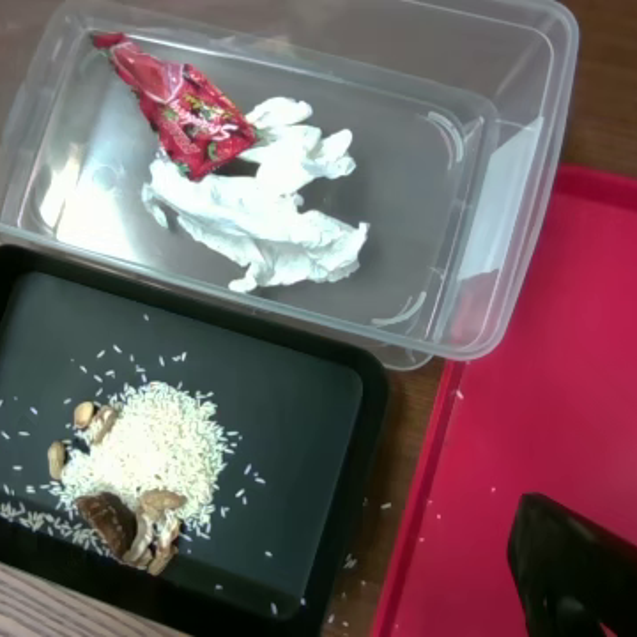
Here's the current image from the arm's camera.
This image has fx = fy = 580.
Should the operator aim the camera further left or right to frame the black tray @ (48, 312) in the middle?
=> Left.
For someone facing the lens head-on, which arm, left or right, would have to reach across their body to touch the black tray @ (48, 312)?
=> Left.
